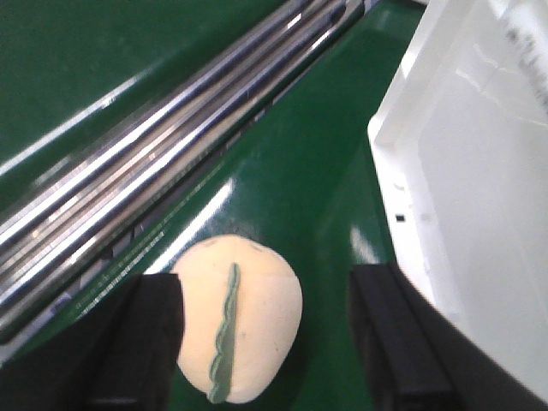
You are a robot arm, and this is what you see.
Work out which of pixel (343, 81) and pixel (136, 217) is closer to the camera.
pixel (136, 217)
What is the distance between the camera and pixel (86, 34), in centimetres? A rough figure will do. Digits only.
42
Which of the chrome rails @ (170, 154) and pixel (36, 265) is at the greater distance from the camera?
chrome rails @ (170, 154)
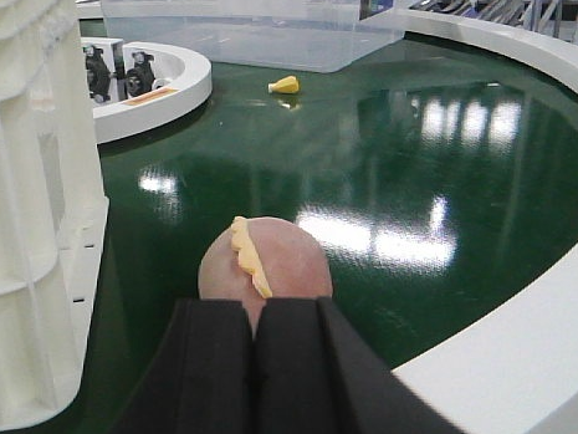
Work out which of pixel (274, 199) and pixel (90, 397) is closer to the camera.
pixel (90, 397)
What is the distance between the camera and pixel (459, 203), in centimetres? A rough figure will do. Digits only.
53
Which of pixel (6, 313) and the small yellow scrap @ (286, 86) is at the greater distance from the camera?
small yellow scrap @ (286, 86)
